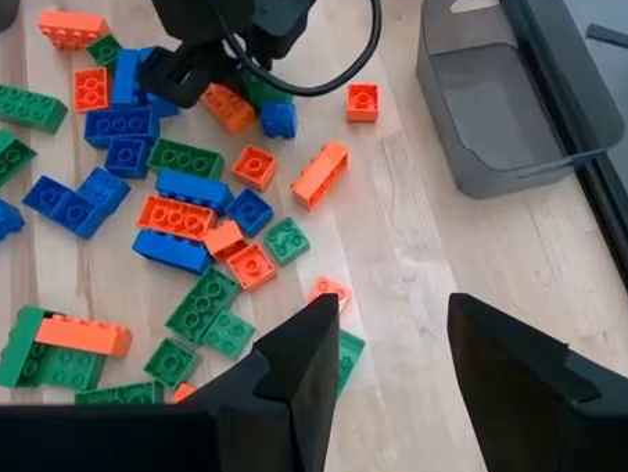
How far back from the lens is point (433, 257) (millimetres)? Tell me briefly. Answer: The range from the camera to point (433, 257) is 422 millimetres.
How far back from the lens is point (530, 177) (millimetres)? Tell me briefly. Answer: The range from the camera to point (530, 177) is 390 millimetres.
How far back from the lens is point (447, 20) (millimetres)? Tell me briefly. Answer: The range from the camera to point (447, 20) is 449 millimetres.
How far back from the lens is point (366, 136) (millimetres)? Tell me briefly. Answer: The range from the camera to point (366, 136) is 465 millimetres.
